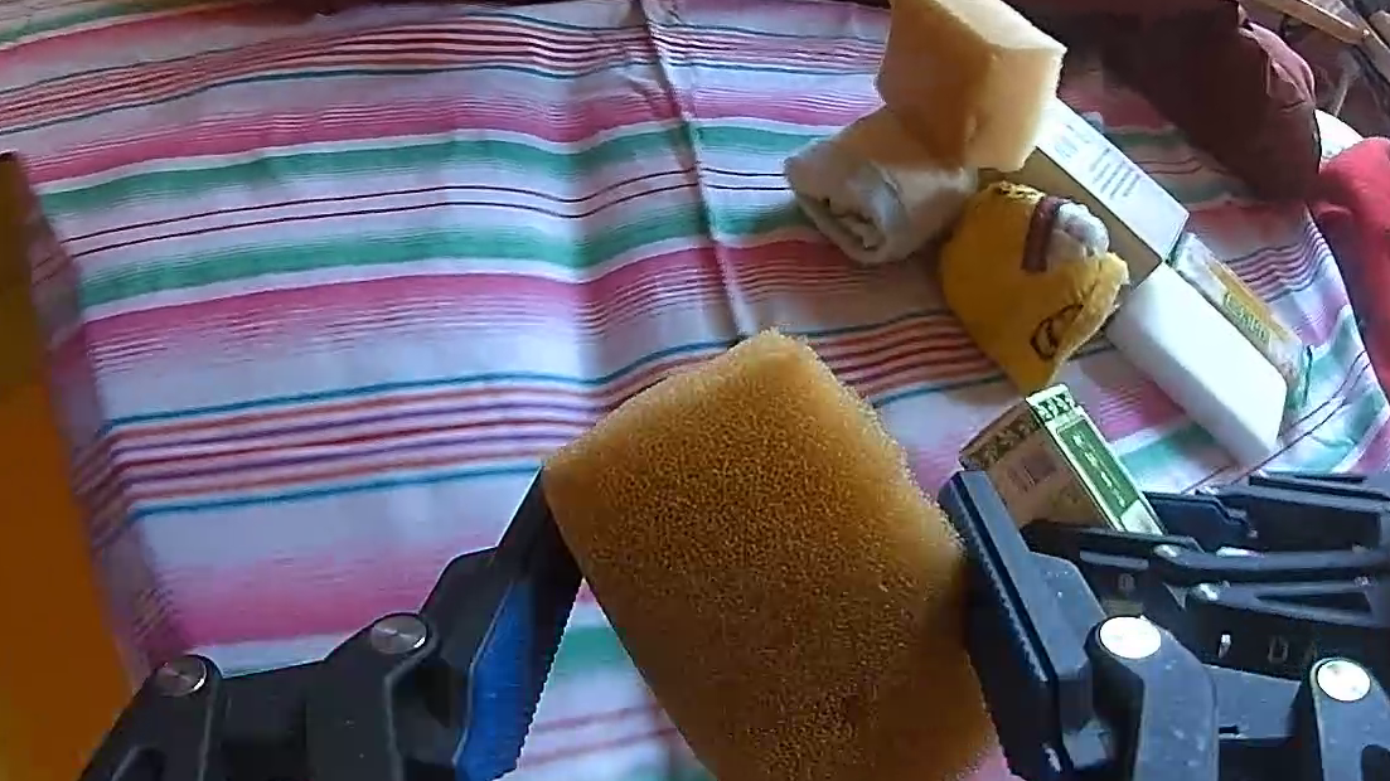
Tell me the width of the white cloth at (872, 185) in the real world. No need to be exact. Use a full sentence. The width across the white cloth at (872, 185) works out to 5 centimetres.
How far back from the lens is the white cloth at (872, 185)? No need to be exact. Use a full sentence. In this image, the depth of the white cloth at (872, 185) is roughly 27 centimetres.
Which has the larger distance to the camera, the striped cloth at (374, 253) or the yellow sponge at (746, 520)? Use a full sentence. Of the striped cloth at (374, 253) and the yellow sponge at (746, 520), the more distant from the viewpoint is the striped cloth.
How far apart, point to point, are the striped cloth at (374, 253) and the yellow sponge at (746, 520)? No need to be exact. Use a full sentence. Between the striped cloth at (374, 253) and the yellow sponge at (746, 520), the distance is 19 centimetres.
